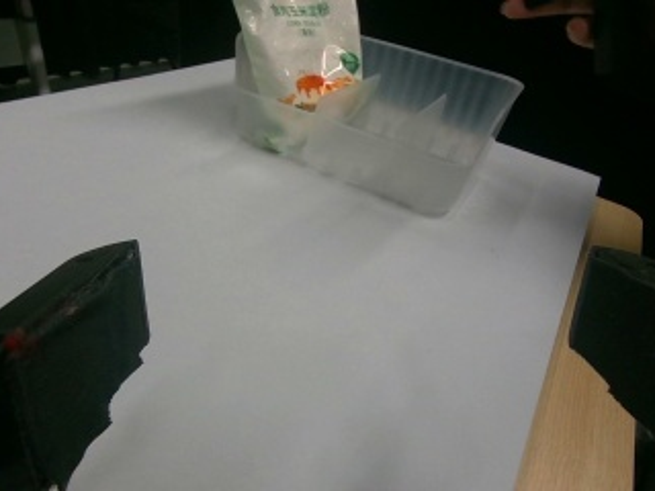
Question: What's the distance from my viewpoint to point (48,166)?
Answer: 33.5 cm

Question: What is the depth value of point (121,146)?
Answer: 37.9 cm

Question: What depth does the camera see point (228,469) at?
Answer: 17.8 cm

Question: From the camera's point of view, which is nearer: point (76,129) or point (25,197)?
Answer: point (25,197)

